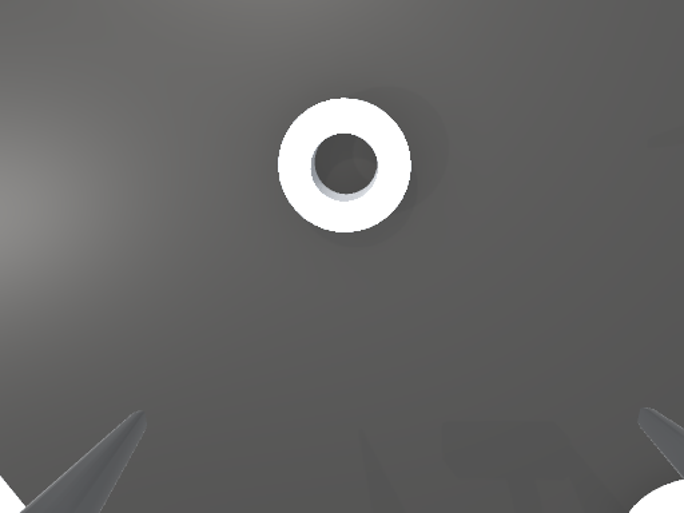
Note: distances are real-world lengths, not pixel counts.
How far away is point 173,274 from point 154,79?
0.10 m

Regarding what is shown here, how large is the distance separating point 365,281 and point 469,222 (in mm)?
64

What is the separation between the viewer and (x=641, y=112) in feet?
0.74

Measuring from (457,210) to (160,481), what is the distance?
0.26m

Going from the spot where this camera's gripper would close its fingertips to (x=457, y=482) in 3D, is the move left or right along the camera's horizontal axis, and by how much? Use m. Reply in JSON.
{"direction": "right", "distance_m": 0.063}

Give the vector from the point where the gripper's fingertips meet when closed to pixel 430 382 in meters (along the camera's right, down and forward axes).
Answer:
(0.042, 0.040, 0.178)

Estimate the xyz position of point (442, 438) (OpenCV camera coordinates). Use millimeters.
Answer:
(62, 112, 290)

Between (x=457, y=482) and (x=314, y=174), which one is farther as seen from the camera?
(x=457, y=482)

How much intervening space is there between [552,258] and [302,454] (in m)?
0.19

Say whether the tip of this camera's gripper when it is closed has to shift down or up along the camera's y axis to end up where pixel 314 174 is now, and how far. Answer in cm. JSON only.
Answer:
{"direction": "up", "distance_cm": 7.5}

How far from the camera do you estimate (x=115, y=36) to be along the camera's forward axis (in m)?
0.23

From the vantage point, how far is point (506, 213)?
0.24 meters

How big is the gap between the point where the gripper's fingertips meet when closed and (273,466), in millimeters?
233

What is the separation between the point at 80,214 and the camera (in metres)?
0.26

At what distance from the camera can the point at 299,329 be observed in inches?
10.69

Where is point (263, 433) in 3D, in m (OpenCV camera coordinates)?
(-0.049, 0.111, 0.296)

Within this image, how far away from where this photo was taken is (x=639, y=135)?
0.751 ft

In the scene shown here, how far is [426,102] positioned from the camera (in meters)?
0.23

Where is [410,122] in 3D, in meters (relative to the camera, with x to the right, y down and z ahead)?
(0.034, -0.066, 0.232)

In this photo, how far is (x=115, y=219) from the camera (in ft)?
0.84

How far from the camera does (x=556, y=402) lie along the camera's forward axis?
0.912 feet

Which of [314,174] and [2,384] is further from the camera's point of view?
[2,384]

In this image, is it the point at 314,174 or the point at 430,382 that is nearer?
the point at 314,174

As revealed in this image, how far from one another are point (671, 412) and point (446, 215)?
0.589 feet

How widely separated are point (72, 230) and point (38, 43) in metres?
0.09
